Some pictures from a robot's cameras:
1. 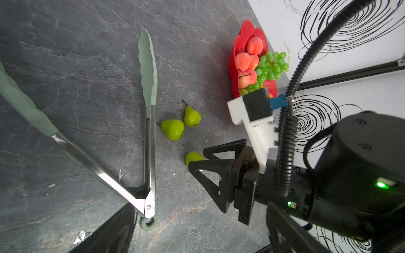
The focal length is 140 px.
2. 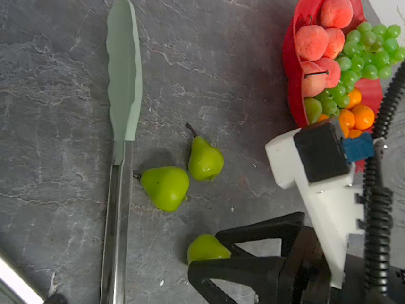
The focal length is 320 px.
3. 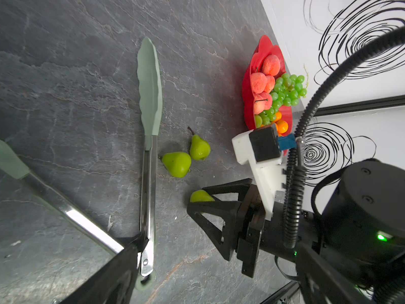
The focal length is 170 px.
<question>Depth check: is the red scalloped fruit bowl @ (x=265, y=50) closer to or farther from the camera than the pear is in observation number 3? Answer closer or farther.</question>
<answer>farther</answer>
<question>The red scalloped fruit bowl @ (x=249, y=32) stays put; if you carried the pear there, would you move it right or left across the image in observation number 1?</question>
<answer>right</answer>
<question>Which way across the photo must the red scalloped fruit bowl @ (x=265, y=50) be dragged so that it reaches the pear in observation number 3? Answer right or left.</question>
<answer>left</answer>
